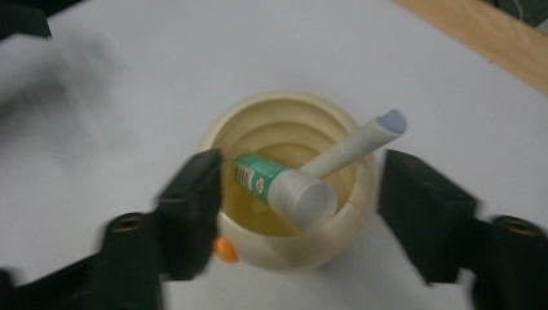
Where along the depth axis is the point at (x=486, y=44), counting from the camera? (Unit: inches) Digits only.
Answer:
12.4
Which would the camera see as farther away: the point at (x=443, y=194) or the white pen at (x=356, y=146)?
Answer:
white pen at (x=356, y=146)
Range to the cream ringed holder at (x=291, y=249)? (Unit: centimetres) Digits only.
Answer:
12.9
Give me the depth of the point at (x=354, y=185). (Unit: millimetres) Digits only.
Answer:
136
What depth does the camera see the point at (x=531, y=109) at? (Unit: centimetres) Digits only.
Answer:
25.4
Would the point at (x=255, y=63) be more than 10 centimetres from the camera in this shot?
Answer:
Yes
